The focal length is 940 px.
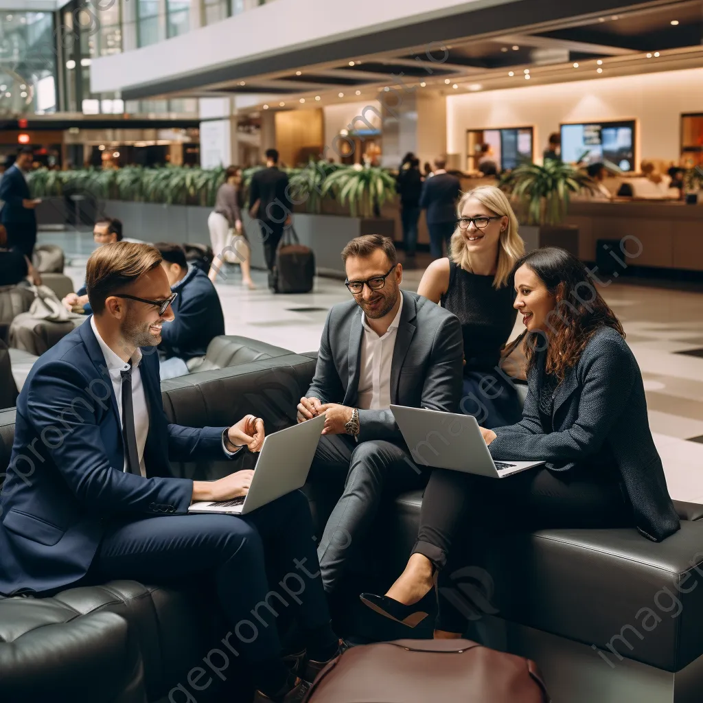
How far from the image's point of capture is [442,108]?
2175 centimetres

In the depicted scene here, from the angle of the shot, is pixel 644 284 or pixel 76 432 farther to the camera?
pixel 644 284

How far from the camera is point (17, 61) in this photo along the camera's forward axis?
36125mm

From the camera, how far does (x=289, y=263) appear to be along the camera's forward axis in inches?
464

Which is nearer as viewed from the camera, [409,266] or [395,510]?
[395,510]

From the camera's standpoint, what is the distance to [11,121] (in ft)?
106

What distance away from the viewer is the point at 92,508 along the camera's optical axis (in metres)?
2.41

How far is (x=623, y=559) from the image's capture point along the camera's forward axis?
2.53 m

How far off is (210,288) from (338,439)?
165 cm

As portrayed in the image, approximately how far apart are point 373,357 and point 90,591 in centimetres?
142

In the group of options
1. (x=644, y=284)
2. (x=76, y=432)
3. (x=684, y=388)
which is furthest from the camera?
(x=644, y=284)

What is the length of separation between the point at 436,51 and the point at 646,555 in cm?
1276

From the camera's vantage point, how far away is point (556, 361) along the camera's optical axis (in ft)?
9.36

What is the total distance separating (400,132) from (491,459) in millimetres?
19711

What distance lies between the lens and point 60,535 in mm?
2361

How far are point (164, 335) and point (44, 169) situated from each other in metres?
23.7

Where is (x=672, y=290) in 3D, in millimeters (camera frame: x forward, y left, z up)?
(11391, -3898, 738)

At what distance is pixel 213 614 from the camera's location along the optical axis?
255cm

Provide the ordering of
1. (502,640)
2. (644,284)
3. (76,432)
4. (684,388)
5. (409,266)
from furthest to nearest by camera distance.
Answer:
1. (409,266)
2. (644,284)
3. (684,388)
4. (502,640)
5. (76,432)

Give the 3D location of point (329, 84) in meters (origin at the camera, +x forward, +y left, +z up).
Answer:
(19.61, 0.45, 5.58)

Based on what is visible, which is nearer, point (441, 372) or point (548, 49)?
point (441, 372)

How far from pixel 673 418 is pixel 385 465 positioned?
328 cm

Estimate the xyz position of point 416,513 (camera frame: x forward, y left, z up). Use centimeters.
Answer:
(297, -21, -51)
